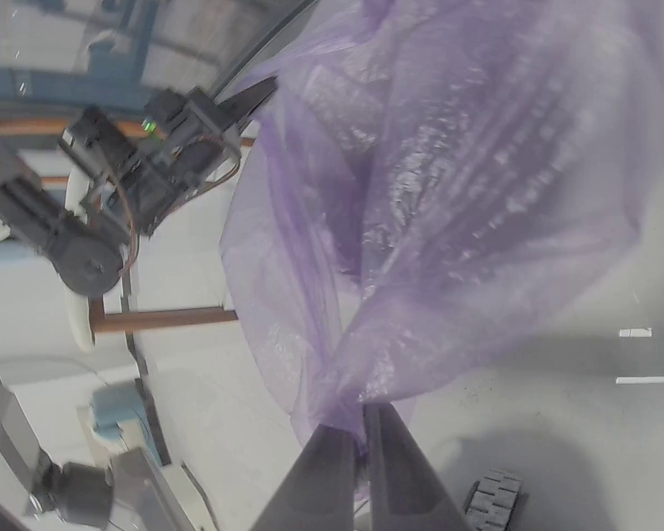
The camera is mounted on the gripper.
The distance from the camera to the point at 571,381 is 10 inches.
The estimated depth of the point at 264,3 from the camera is 20 inches.
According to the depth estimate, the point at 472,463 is 14 inches from the camera.
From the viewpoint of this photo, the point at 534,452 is 11 inches away.
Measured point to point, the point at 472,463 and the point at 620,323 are 11 inches apart.
